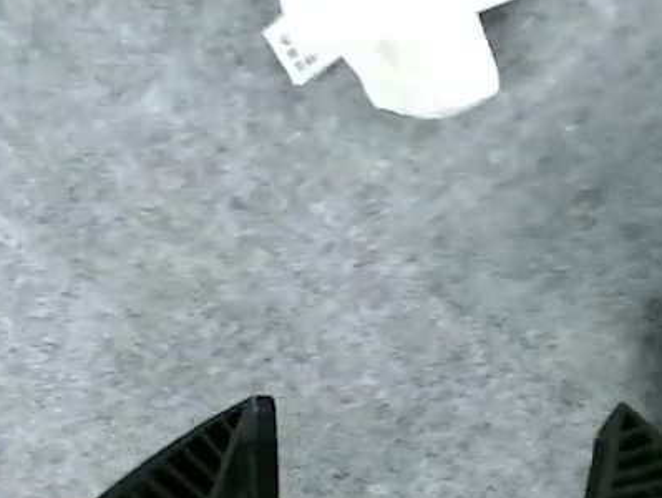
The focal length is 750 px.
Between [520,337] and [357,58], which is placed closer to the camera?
[357,58]

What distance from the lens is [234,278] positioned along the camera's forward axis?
210mm

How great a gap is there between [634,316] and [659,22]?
8.3cm

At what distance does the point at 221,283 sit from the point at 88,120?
5.6 cm

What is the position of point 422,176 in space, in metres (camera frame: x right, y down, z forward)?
(0.024, -0.019, 0.199)

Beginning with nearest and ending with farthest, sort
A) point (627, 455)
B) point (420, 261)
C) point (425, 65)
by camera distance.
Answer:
1. point (627, 455)
2. point (425, 65)
3. point (420, 261)

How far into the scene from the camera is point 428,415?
0.771 feet

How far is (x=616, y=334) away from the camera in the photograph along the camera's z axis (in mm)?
225

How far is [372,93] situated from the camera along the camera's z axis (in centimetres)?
17.5

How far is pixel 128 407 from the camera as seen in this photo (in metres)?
0.229

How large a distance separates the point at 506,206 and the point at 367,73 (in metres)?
0.060

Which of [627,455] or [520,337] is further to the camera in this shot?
[520,337]

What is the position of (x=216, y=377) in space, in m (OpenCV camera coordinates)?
(-0.035, 0.039, 0.225)

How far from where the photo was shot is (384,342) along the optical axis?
222 millimetres

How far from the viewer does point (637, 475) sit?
0.106 meters

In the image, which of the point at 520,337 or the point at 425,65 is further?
the point at 520,337

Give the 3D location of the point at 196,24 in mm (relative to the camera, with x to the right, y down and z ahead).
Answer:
(-31, -52, 179)

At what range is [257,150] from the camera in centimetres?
19.4

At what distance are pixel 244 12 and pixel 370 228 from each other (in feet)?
0.209

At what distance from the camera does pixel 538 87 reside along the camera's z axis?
19.0 centimetres

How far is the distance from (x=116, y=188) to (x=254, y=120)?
41 millimetres

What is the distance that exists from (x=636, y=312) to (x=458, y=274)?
5.4cm

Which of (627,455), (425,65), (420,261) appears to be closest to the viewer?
(627,455)
